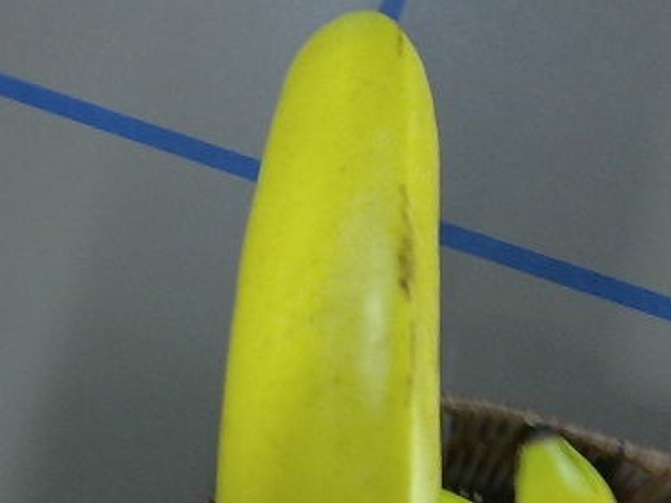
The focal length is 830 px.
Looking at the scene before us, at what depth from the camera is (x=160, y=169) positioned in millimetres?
374

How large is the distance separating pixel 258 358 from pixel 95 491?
0.780 ft

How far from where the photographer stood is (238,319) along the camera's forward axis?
0.513ft

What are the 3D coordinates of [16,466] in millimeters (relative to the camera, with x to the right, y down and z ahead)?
(-139, 94, 349)

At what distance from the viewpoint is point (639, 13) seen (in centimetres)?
40.0

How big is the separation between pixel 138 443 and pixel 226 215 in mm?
108

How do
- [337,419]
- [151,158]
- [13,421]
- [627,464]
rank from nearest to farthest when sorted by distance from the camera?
1. [337,419]
2. [627,464]
3. [13,421]
4. [151,158]

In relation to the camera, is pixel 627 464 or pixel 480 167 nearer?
pixel 627 464

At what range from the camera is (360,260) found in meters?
0.147

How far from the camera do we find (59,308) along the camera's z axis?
0.361 metres

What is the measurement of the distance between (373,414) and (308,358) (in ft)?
0.046

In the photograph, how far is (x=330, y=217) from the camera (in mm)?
152

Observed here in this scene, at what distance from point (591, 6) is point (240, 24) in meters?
0.165

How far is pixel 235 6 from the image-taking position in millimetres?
390

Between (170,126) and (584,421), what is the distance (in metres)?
0.226

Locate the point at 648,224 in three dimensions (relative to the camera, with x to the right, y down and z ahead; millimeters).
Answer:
(139, -12, 384)

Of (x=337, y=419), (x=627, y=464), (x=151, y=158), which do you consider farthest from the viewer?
(x=151, y=158)

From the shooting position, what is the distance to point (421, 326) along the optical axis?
0.483 feet

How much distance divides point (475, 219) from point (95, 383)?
0.606ft

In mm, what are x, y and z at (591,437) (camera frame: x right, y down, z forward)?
(96, 70, 322)

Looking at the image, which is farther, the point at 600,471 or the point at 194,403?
the point at 194,403

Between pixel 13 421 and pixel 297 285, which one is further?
pixel 13 421

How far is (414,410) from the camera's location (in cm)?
14.1
